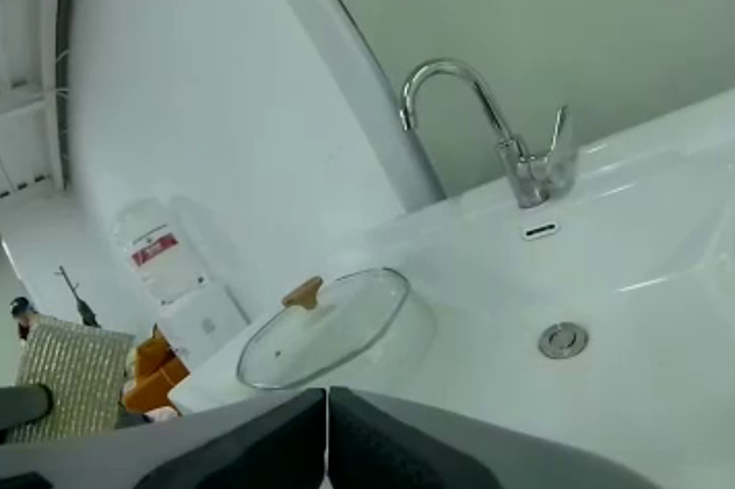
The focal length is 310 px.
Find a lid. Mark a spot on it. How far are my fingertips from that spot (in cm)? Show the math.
Where the fingertips would meet: at (310, 385), depth ≈ 10.7 cm
Lid: at (331, 324), depth ≈ 45.3 cm
Forward = object depth - fingertip depth = 45.3 - 10.7 = 34.6 cm
Right of the fingertips ≈ 1.0 cm
Down from the fingertips ≈ 7.6 cm
Total distance = √(forward² + right² + down²) = √(34.6² + 1.0² + 7.6²) = 35.4 cm
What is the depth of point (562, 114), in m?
0.343
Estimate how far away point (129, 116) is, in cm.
128.1
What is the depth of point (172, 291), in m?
1.284
